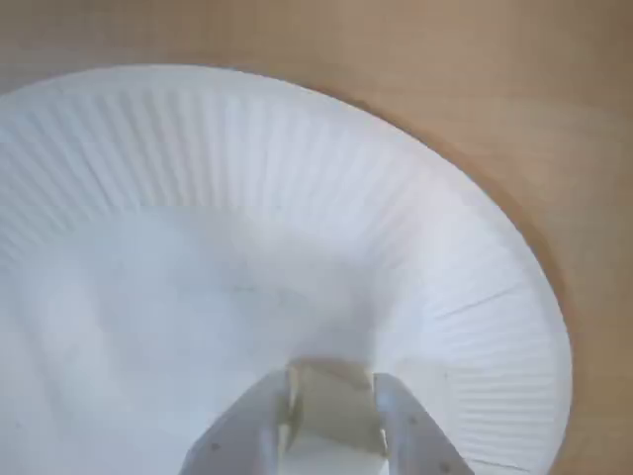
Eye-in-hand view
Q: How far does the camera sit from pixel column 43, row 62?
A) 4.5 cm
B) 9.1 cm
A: B
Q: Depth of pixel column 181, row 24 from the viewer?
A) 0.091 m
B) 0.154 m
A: A
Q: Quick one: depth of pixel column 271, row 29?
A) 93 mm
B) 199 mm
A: A
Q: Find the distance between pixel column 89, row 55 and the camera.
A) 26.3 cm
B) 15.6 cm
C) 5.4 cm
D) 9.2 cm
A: D
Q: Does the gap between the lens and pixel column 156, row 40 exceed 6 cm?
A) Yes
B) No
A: A
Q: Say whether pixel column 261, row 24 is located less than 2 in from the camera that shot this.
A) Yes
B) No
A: B
